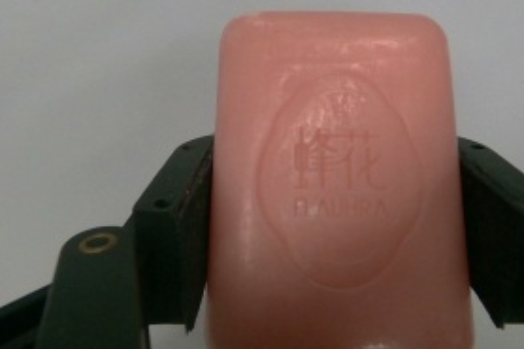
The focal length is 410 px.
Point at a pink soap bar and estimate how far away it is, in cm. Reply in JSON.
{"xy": [338, 291], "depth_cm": 7.0}
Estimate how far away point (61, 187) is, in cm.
13.6
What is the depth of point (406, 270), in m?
0.07
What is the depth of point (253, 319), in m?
0.07
